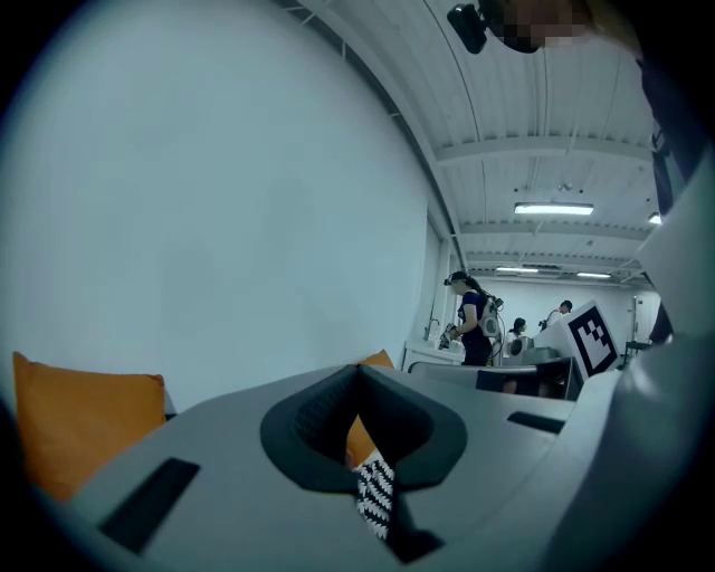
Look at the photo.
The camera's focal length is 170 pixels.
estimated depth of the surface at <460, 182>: 197.1 cm
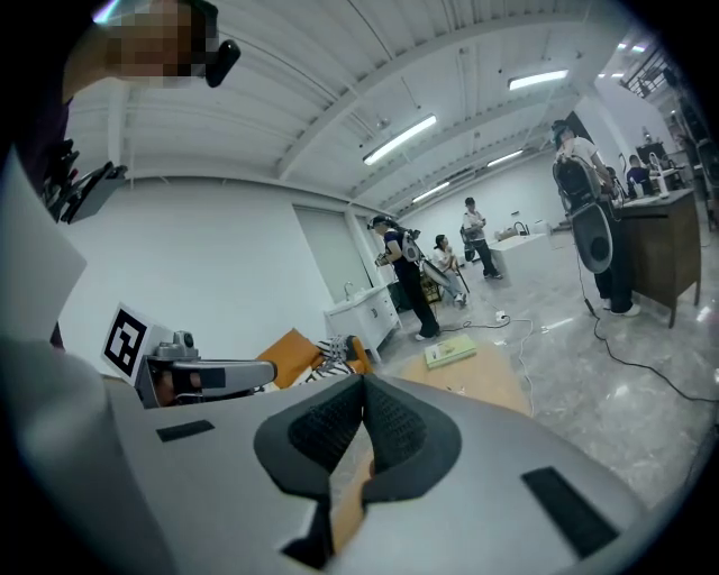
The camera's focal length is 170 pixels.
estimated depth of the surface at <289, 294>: 186.0 cm
